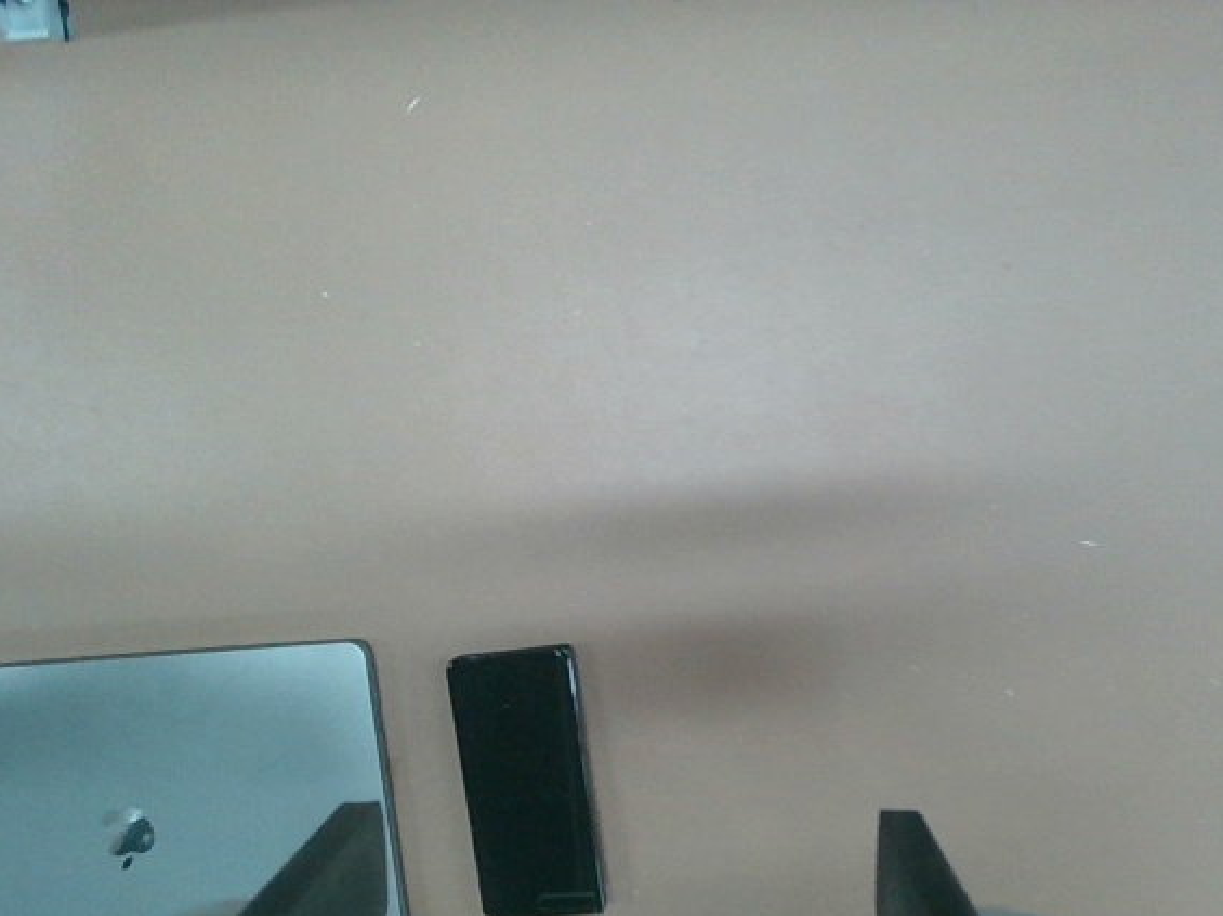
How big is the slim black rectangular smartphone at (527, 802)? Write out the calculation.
Actual size ~ 15.6 cm
Edge pixels: (510, 652), (541, 914)
Size in pixels = sqrt((541 - 510)**2 + (914 - 652)**2) = 264 px
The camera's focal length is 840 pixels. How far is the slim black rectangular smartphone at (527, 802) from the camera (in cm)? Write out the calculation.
Distance from the camera = focal length * actual size / size in pixels = 840 * 15.6 / 264 = 49.6 cm
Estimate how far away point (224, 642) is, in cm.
48.2
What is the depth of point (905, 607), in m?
0.465
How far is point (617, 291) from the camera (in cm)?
45.1
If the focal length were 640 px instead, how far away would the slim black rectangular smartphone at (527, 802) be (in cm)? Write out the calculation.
Distance from the camera = focal length * actual size / size in pixels = 640 * 15.6 / 264 = 37.8 cm
